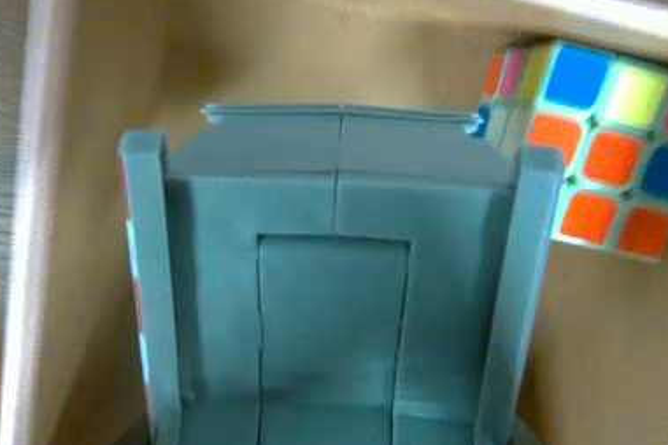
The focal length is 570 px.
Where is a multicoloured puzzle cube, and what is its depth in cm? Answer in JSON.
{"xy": [628, 113], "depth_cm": 16.6}
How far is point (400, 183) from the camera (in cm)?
6.6
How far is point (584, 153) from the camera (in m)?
0.170
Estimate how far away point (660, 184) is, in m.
0.172
